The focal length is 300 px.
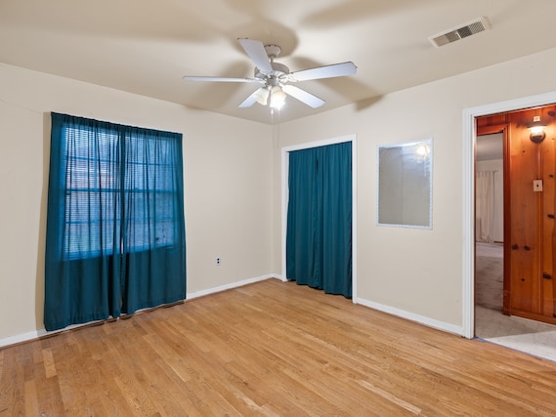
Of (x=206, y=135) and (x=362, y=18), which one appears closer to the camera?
(x=362, y=18)

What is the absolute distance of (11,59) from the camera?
2.67 m

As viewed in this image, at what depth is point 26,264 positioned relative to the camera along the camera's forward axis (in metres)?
2.88

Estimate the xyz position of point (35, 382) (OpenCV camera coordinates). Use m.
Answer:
(-1.78, 1.28, 2.26)

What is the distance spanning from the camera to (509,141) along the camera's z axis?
3326 millimetres

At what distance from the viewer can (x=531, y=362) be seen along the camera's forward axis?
234 cm

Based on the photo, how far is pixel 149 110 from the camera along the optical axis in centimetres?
360

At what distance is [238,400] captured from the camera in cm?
201

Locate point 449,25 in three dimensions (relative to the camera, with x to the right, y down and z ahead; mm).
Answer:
(1211, -1284, 2033)

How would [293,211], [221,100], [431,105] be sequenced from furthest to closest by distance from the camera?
[293,211] > [221,100] > [431,105]

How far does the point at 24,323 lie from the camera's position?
113 inches

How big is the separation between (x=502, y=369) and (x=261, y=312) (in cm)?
233

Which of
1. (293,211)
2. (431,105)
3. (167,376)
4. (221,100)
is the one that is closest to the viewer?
(167,376)

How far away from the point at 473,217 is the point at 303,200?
232 centimetres

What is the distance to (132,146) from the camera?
11.2ft

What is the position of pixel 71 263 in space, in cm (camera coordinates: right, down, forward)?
(-205, 55, 304)

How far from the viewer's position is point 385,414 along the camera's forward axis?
1832 millimetres

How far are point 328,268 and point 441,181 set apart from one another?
1.89m

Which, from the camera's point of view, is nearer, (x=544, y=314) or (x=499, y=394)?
(x=499, y=394)

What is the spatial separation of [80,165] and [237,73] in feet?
6.04

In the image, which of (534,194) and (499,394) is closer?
(499,394)

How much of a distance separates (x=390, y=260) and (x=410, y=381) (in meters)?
1.46

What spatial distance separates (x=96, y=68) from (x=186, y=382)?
2838mm
